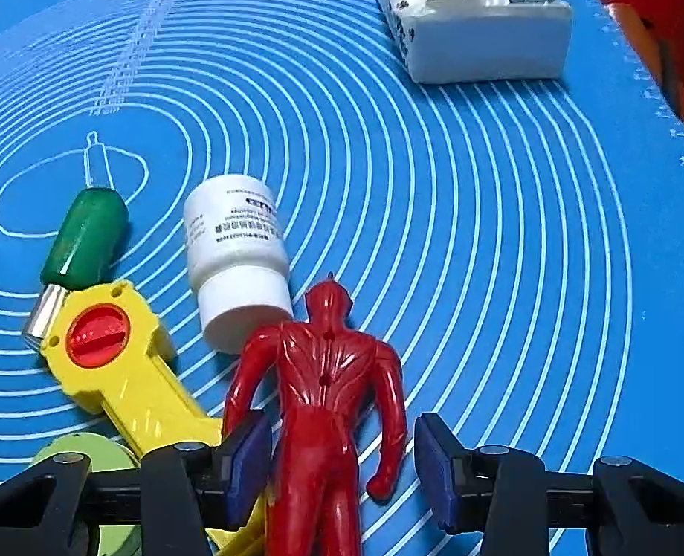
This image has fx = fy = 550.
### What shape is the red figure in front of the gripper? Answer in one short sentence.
It is shaped like a standing human body.

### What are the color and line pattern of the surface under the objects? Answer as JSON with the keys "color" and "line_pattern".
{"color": "blue", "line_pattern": "white concentric curves"}

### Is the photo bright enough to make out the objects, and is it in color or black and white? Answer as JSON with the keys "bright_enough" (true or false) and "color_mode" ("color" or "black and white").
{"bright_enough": true, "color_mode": "color"}

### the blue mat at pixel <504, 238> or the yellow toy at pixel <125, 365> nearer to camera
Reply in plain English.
When the blue mat at pixel <504, 238> and the yellow toy at pixel <125, 365> are compared by distance to the camera, the closer is the yellow toy.

